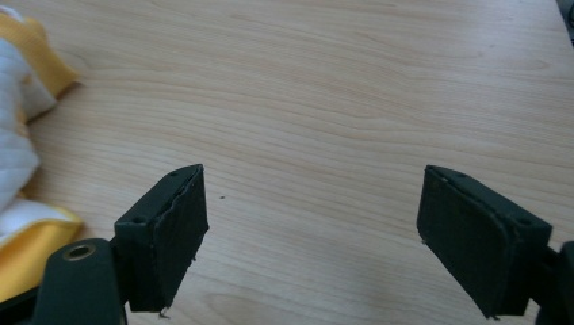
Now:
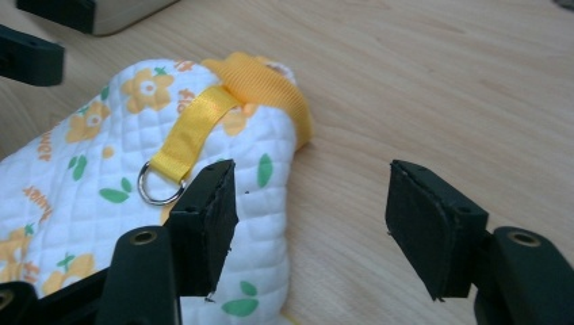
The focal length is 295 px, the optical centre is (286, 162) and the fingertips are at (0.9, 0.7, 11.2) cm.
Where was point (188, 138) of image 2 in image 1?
out of view
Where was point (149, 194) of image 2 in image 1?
out of view
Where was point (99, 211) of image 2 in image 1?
out of view
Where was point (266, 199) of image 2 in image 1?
out of view
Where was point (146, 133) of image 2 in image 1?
out of view
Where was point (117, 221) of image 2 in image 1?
out of view
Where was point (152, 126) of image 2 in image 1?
out of view
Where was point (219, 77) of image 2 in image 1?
out of view
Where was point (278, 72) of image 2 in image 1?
[2, 13]
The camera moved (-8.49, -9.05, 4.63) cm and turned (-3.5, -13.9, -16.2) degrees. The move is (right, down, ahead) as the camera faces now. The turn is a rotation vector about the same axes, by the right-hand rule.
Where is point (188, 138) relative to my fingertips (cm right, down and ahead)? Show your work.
Match in image 1: out of view, so can't triangulate
Estimated depth ≈ 13.8 cm
Right of the camera = (x - centre x) · depth / focal length = (188 - 286) · 13.8 / 295 = -4.6 cm
Down from the camera = (y - centre y) · depth / focal length = (138 - 162) · 13.8 / 295 = -1.1 cm
From the fingertips = (right, down, depth) - fingertips = (-4.6, -1.1, 13.8) - (0.9, 0.7, 11.2) = (-5.5, -1.8, 2.6) cm
Would the fingertips close on that exact spot? no
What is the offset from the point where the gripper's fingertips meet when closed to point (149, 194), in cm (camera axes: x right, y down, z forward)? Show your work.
Match in image 1: out of view, so can't triangulate
Estimated depth ≈ 13.6 cm
Right of the camera = (x - centre x) · depth / focal length = (149 - 286) · 13.6 / 295 = -6.3 cm
Down from the camera = (y - centre y) · depth / focal length = (194 - 162) · 13.6 / 295 = 1.5 cm
From the fingertips = (right, down, depth) - fingertips = (-6.3, 1.5, 13.6) - (0.9, 0.7, 11.2) = (-7.2, 0.8, 2.4) cm
Would the fingertips close on that exact spot? no
